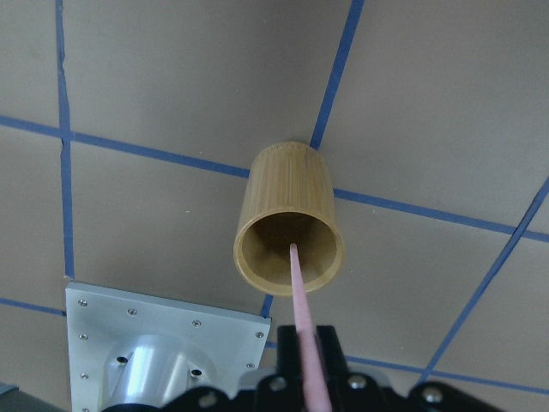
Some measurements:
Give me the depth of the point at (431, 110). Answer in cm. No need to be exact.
36 centimeters or so.

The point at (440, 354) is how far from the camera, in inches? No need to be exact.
That's 20 inches.

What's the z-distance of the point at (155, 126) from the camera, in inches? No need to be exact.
Maybe 15 inches.

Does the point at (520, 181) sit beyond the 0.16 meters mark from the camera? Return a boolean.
true

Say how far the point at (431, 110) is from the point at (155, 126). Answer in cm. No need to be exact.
I get 25 centimeters.

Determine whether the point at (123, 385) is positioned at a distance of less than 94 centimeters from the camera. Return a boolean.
true

